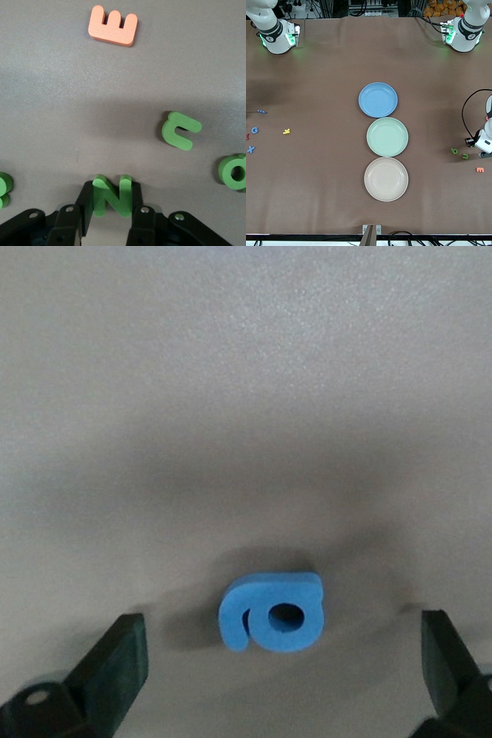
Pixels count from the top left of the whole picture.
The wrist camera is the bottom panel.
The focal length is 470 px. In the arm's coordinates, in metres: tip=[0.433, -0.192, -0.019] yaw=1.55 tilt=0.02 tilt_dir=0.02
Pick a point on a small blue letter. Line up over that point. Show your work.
Small blue letter: pixel (270, 615)
Spot straight below the gripper: (285, 620)
Gap right in the image ≈ -0.004 m
Gap up in the image ≈ 0.007 m
Image right, in the arm's axes = (cos(yaw), sin(yaw)) = (cos(1.55), sin(1.55)) = (0.021, 1.000)
Image up, in the arm's axes = (-sin(yaw), cos(yaw)) = (-1.000, 0.021)
Move = gap right · image right + gap up · image up = -0.004 · (0.021, 1.000) + 0.007 · (-1.000, 0.021) = (-0.007, -0.004) m
Goal = tip + move = (0.433, -0.192) + (-0.007, -0.004) = (0.426, -0.196) m
Distance to move = √((-0.007)² + (-0.004)²) = 0.008 m
Lined up to begin with (within 0.02 m)? 0.008 < 0.02, so yes
